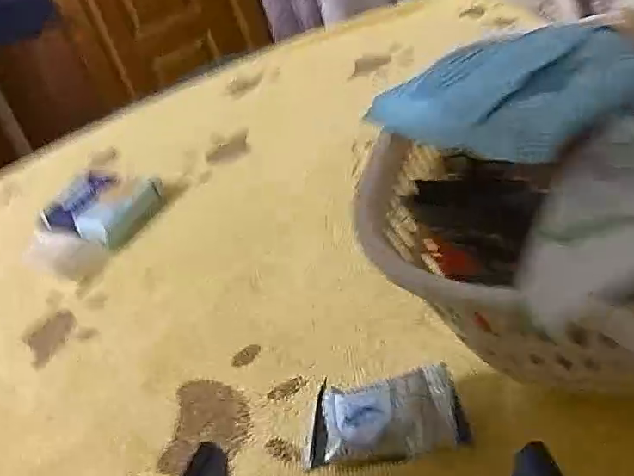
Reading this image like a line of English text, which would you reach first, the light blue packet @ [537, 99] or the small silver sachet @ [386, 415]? the small silver sachet
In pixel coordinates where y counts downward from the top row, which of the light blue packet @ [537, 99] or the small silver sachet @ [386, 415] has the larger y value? the small silver sachet
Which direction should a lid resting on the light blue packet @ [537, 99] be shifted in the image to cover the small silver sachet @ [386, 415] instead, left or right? left
